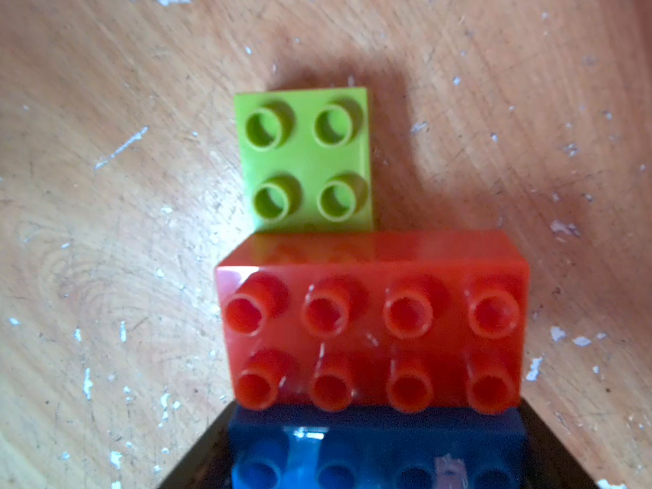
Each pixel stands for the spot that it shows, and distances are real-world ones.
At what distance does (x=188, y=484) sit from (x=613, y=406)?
0.415 ft

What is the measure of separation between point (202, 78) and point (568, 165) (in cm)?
10.6

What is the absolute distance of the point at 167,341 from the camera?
13.9cm

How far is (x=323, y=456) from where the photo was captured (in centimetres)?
7.6

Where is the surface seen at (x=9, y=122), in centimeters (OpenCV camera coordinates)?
(-9.5, -3.5, 12.4)

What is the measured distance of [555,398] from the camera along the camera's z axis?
0.385 ft

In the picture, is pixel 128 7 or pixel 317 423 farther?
pixel 128 7

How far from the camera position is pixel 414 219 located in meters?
0.108

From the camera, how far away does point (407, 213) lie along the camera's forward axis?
107 millimetres

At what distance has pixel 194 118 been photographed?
11.2 cm

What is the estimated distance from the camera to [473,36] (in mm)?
89

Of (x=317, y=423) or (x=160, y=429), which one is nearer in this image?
(x=317, y=423)

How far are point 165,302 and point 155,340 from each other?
15mm

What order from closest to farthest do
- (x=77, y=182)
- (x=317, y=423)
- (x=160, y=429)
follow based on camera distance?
(x=317, y=423) < (x=77, y=182) < (x=160, y=429)

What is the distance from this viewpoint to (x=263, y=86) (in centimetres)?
10.4

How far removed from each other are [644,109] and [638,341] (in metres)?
0.066

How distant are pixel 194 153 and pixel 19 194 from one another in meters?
0.061

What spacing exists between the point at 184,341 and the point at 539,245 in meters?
0.120

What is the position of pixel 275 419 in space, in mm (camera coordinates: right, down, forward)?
(-9, 32, 79)

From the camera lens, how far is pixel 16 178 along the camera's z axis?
13.0cm

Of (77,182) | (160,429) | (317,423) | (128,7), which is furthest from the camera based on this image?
(160,429)

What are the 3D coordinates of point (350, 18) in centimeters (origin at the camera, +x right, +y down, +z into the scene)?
(0.7, -5.6, 9.4)
